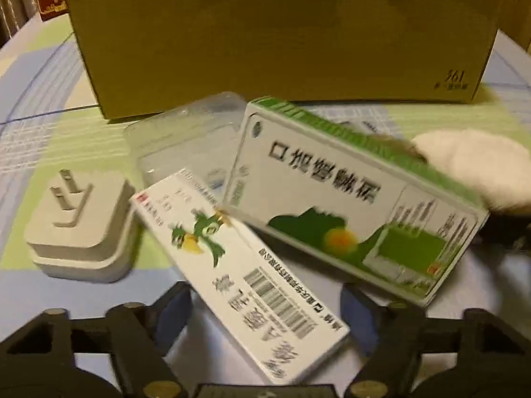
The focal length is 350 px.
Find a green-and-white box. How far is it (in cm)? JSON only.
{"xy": [351, 196], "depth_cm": 14.6}
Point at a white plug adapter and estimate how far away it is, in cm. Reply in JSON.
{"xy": [81, 225], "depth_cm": 16.8}
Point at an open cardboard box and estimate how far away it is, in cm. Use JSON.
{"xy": [285, 26], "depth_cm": 22.3}
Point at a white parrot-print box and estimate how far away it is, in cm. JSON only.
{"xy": [247, 272], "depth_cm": 15.3}
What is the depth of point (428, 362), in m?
0.144
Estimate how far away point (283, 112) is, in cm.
14.7
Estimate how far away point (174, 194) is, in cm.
18.3
